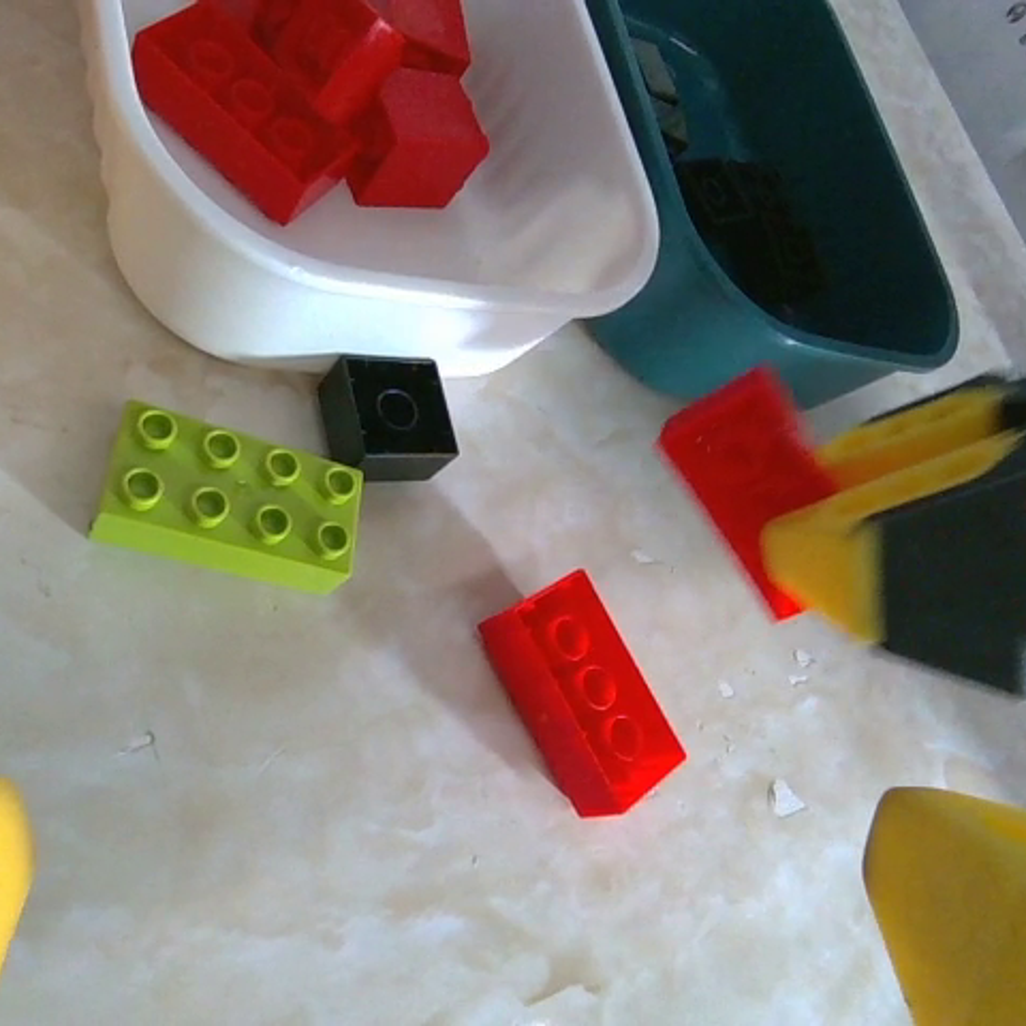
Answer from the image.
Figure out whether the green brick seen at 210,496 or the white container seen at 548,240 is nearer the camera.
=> The green brick, I think.
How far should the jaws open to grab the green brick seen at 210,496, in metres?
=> I'd say 0.034 m.
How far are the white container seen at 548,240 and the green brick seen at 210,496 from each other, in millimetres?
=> It's about 157 mm.
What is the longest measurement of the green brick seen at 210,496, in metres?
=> Best guess, 0.061 m.
